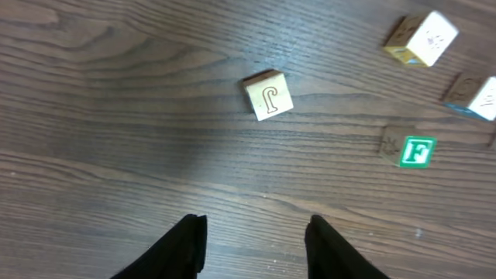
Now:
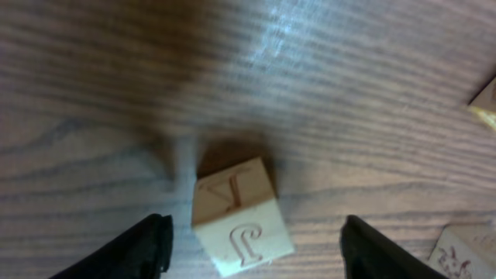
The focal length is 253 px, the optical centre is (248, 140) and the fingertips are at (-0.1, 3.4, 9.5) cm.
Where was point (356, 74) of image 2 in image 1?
[322, 28]
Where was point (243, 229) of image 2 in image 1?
[269, 89]
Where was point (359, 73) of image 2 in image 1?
[323, 27]
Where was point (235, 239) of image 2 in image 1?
[265, 95]
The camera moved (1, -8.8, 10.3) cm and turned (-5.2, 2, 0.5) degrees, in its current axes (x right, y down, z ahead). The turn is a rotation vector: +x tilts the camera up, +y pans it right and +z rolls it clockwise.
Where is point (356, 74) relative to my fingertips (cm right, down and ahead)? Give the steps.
Same point in image 1: (322, 28)
Lens distortion: small
Corrected for the turn = (322, 28) rotated by (5.2, -2, -0.5) degrees = (315, 0)
Disparity in y = 0 - 74 = -74 px
Pixels from centre = 0 - 140 = -140 px
Depth = (focal length · move down - pixels from centre · move ahead) / disparity = (253 · (-8.8) - (-140) · 10.3) / (-74) = (-2226.4 - (-1442)) / (-74) = -784.4 / (-74) = 10.6 cm
Right of the camera = (x - centre x) · depth / focal length = (356 - 248) · 10.6 / 253 = 4.5 cm
Down from the camera = (y - centre y) · depth / focal length = (74 - 140) · 10.6 / 253 = -2.8 cm
Offset = (right, down, depth) - fingertips = (4.5, -2.8, 10.6) - (-0.1, 3.4, 9.5) = (4.6, -6.2, 1.1) cm
Is that point where the fingertips would close? no
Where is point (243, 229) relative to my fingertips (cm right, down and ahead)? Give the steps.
Same point in image 1: (269, 89)
Lens distortion: small
Corrected for the turn = (269, 89) rotated by (5.2, -2, -0.5) degrees = (260, 65)
Disparity in y = 65 - 229 = -164 px
Pixels from centre = 65 - 140 = -75 px
Depth = (focal length · move down - pixels from centre · move ahead) / disparity = (253 · (-8.8) - (-75) · 10.3) / (-164) = (-2226.4 - (-772.5)) / (-164) = -1453.9 / (-164) = 8.9 cm
Right of the camera = (x - centre x) · depth / focal length = (243 - 248) · 8.9 / 253 = -0.2 cm
Down from the camera = (y - centre y) · depth / focal length = (229 - 140) · 8.9 / 253 = 3.1 cm
Offset = (right, down, depth) - fingertips = (-0.2, 3.1, 8.9) - (-0.1, 3.4, 9.5) = (-0.1, -0.3, -0.6) cm
Is that point where the fingertips would close? yes
